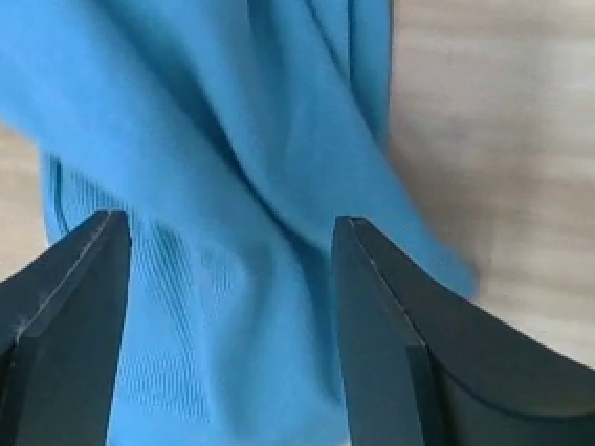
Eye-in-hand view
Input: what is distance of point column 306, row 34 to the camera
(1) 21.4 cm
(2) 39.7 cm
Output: (1) 21.4 cm
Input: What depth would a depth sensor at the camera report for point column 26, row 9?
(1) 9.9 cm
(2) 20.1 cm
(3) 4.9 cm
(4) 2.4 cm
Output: (2) 20.1 cm
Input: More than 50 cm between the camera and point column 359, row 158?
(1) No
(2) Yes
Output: (1) No
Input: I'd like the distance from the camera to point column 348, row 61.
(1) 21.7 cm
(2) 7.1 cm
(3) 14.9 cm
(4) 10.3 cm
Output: (1) 21.7 cm
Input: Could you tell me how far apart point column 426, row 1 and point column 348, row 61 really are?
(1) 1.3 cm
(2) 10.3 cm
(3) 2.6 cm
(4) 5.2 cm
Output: (3) 2.6 cm
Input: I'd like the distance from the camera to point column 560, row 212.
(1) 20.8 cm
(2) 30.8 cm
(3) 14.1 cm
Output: (1) 20.8 cm
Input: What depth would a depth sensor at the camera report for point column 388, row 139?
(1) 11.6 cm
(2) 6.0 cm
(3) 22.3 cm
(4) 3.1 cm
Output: (3) 22.3 cm
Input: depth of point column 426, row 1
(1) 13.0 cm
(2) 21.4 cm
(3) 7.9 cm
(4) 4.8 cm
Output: (2) 21.4 cm
